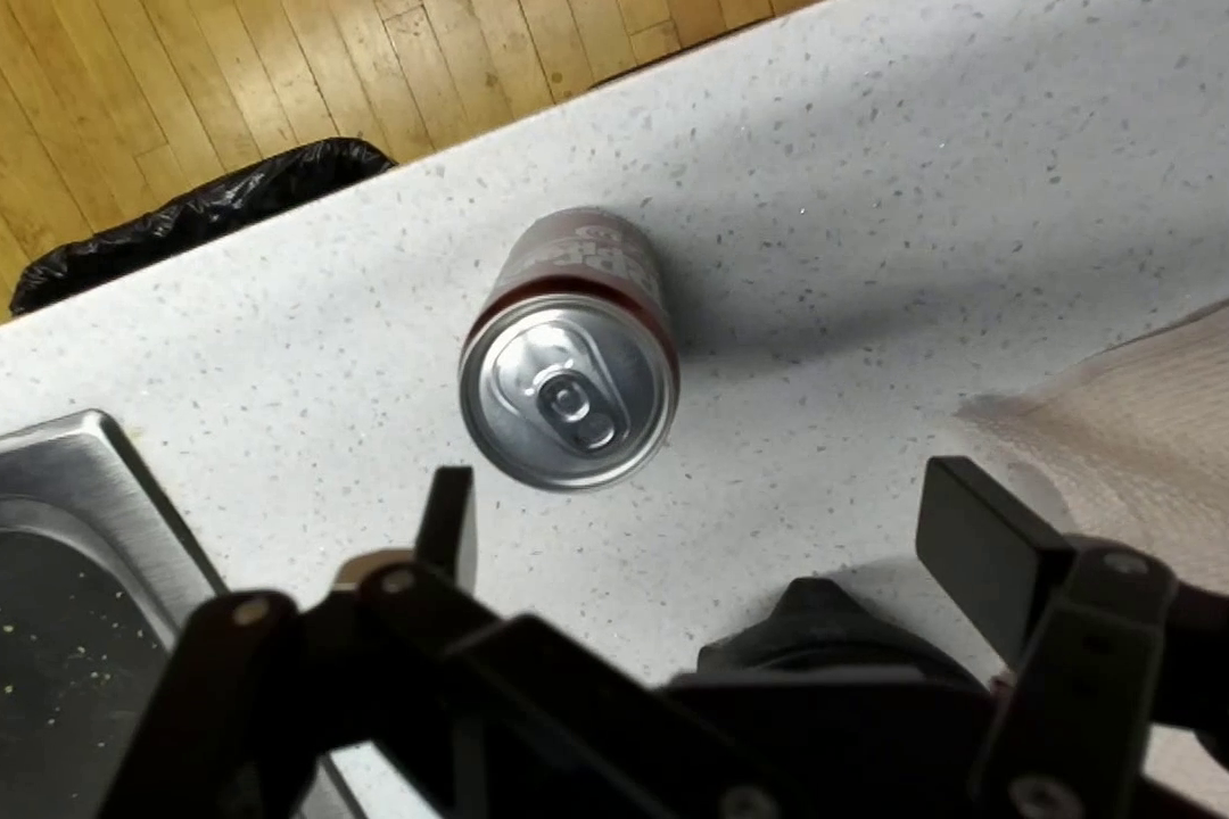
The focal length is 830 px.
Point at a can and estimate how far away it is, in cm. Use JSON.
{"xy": [567, 362], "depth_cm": 19.7}
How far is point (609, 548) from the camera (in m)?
0.340
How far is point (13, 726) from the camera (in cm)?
42.0
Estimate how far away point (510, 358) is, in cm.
19.9
